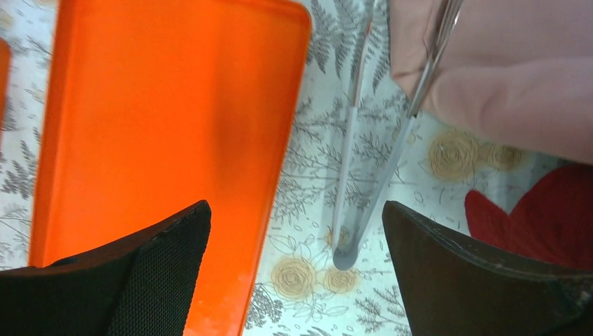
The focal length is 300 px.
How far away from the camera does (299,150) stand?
25.6 cm

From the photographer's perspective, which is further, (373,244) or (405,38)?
(373,244)

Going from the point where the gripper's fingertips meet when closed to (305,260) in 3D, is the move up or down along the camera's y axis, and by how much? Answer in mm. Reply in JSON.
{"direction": "down", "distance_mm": 61}

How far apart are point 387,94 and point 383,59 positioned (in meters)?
0.028

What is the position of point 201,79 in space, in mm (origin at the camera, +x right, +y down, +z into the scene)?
(-82, -77, 252)

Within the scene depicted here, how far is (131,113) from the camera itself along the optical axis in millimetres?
260

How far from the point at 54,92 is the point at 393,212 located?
0.293 meters

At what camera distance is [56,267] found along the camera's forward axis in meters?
0.069

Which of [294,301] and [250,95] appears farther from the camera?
[294,301]

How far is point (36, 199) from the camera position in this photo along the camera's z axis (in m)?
0.268

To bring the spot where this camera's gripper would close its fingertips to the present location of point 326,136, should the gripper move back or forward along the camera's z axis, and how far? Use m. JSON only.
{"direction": "forward", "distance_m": 0.104}

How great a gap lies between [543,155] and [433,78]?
0.360 feet

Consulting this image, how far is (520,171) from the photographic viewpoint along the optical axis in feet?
0.806

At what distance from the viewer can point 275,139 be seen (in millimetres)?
255

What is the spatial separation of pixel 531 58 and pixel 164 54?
0.291m

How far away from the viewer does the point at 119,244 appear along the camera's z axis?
91 mm

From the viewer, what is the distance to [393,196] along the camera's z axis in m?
0.256

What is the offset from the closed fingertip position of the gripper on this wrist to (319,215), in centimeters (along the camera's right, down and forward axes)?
(1.9, 1.9, 11.3)

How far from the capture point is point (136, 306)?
0.272ft

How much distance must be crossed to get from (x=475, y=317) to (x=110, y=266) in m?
0.089

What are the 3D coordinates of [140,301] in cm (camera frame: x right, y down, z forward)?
(-4.5, 3.7, 8.5)

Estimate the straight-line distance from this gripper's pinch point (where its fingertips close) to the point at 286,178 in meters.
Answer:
0.112

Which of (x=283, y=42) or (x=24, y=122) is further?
(x=24, y=122)

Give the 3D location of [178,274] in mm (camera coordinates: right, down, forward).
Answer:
(-44, 38, 111)

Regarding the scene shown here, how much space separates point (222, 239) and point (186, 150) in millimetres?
85
